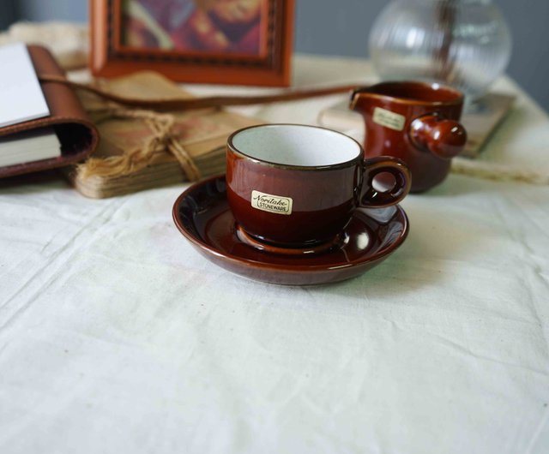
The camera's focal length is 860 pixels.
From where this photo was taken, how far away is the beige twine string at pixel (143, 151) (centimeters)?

Approximately 61.6 cm.

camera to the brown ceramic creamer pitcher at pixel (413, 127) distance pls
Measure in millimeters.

About 609 mm from the camera.

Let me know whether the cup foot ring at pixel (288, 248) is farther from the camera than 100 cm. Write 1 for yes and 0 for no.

0

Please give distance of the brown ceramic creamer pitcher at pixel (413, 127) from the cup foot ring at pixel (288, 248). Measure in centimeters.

Straight line: 15.1 cm.

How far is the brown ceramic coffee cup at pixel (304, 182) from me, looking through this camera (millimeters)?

Close to 491 mm.

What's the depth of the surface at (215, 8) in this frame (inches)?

I'd say 34.2 in.

